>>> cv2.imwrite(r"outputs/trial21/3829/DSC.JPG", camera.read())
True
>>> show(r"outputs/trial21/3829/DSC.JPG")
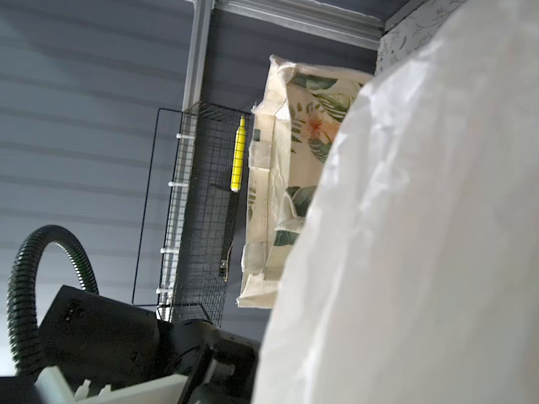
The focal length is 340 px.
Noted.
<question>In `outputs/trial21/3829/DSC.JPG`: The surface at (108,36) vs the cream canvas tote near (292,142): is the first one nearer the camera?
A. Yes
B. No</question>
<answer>B</answer>
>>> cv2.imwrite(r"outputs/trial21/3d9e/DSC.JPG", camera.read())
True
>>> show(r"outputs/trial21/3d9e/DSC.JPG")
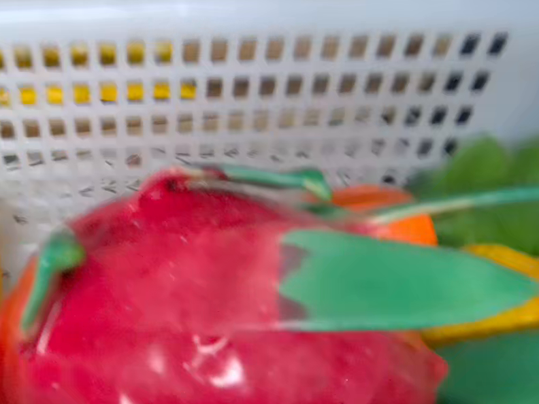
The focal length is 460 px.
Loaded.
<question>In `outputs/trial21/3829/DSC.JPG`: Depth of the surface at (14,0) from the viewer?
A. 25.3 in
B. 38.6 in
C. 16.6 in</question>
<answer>A</answer>
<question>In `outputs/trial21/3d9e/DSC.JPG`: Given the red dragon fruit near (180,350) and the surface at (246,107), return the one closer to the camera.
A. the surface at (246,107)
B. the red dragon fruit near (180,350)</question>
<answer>B</answer>
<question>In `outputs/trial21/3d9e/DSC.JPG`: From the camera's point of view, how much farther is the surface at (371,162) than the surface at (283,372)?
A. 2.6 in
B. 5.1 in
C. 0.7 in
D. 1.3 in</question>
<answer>B</answer>
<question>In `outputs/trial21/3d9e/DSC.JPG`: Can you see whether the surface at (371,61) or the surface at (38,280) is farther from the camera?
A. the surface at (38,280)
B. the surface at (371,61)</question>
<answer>B</answer>
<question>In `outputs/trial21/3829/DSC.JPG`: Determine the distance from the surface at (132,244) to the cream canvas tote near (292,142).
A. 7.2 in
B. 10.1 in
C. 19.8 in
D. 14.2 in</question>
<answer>C</answer>
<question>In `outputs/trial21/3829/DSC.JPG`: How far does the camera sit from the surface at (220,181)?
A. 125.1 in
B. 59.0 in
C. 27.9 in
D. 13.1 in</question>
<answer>C</answer>
